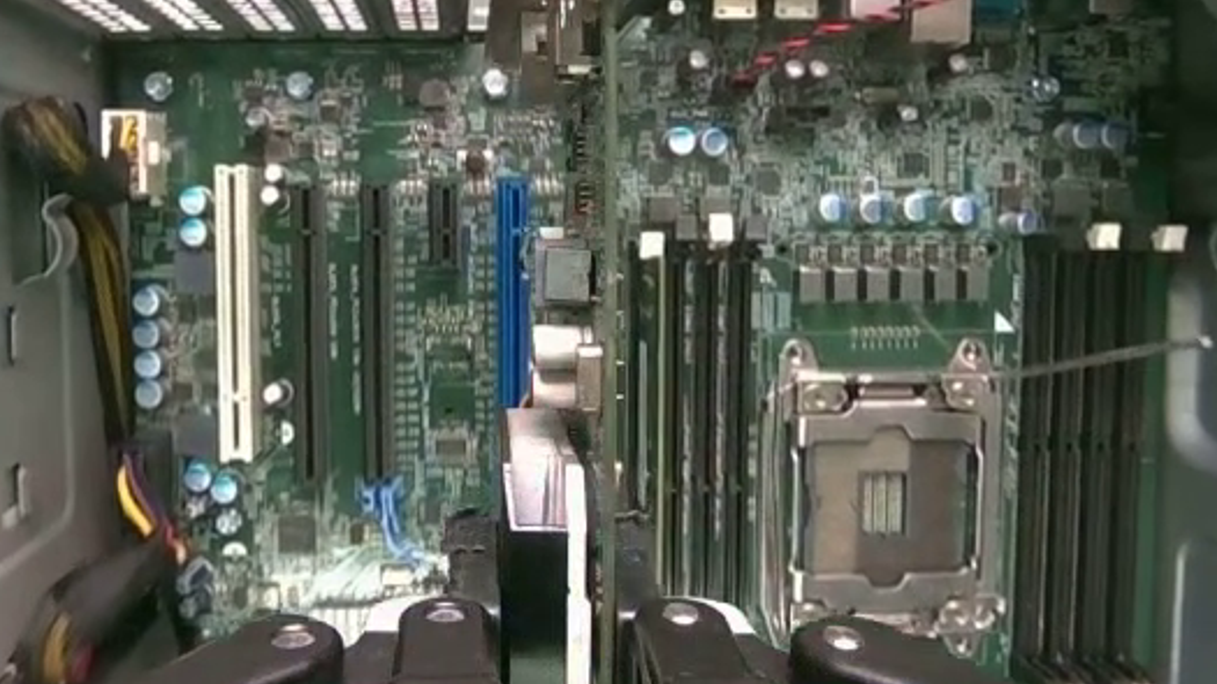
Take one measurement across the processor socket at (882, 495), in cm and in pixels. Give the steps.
True size: about 6.7 cm
Opposite edges: (791, 495), (1000, 495)
Size in the image = 1000 - 791 = 209 px
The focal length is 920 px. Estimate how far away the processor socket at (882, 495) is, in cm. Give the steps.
Depth = focal length * true size / size in the image = 920 * 6.7 / 209 = 29.5 cm
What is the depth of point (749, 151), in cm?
27.8
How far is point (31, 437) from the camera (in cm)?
22.7
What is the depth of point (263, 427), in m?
0.28
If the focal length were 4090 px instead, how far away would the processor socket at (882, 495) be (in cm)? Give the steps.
Depth = focal length * true size / size in the image = 4090 * 6.7 / 209 = 131.1 cm
